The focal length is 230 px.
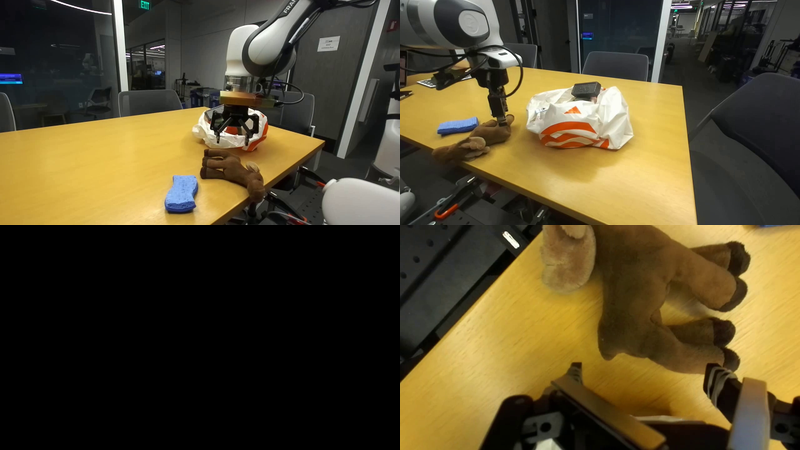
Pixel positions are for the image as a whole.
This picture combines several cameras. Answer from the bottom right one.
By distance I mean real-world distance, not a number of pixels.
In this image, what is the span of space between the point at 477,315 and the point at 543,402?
15.1 cm

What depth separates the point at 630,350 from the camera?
187 millimetres

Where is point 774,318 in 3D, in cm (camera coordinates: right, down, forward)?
(17.4, -2.0, 23.1)

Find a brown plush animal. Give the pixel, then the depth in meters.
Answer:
[634,297], 0.171 meters

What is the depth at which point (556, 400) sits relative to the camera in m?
0.109

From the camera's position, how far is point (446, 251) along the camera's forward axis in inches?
10.46

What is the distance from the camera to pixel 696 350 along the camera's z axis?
0.633 feet

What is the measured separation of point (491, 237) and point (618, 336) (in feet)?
0.651

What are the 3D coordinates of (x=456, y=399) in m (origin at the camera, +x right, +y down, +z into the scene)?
(-0.157, 0.066, 0.249)

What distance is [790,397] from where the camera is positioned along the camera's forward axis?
0.854ft

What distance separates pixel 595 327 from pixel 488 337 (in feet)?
0.352

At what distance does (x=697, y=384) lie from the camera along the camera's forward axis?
0.827 feet

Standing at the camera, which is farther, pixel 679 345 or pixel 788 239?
pixel 788 239

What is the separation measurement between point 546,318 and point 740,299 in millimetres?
171

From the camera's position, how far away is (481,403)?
9.90 inches

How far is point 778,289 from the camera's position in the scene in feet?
0.731

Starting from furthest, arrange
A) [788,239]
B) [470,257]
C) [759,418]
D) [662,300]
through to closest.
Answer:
[470,257] > [788,239] > [662,300] > [759,418]

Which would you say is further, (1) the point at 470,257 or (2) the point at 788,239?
(1) the point at 470,257
